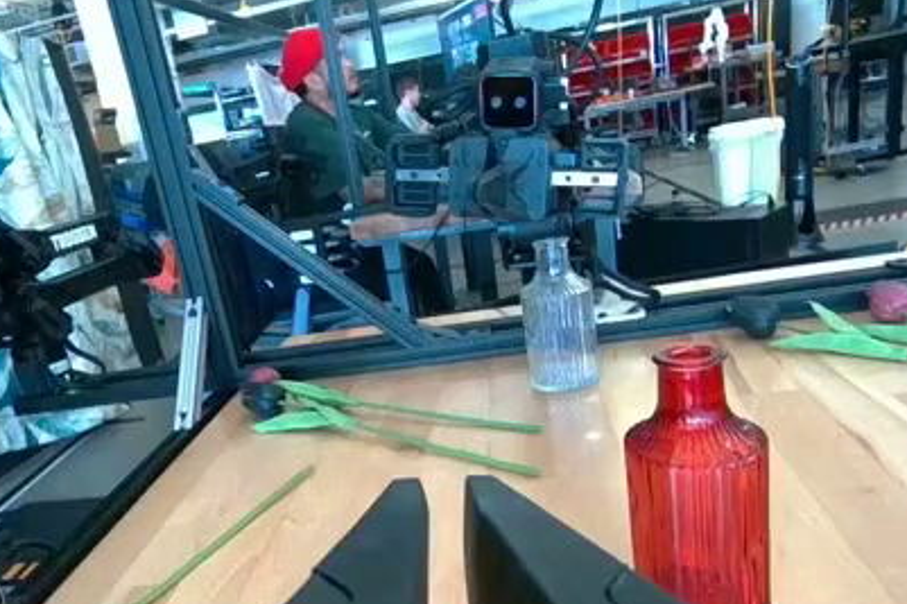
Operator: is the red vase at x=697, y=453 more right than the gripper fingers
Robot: Yep
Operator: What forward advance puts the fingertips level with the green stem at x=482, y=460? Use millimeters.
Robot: About 377 mm
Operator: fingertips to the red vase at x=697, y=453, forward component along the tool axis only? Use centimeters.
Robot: About 18 cm
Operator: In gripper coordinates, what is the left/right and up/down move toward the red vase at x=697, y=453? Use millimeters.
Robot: 128 mm to the right, 76 mm down
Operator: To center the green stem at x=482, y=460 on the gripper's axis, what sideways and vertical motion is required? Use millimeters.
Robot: 76 mm to the right, 177 mm down
